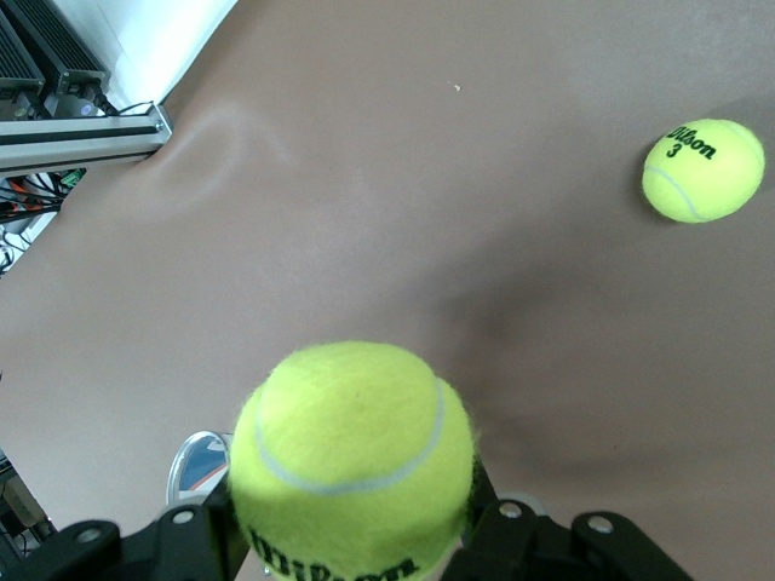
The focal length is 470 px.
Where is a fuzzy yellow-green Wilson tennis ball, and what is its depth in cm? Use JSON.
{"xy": [351, 456], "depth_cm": 11.2}
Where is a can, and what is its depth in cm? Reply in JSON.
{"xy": [200, 465], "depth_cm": 22.8}
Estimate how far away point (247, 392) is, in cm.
67.7
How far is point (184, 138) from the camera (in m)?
0.563
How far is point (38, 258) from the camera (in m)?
0.823
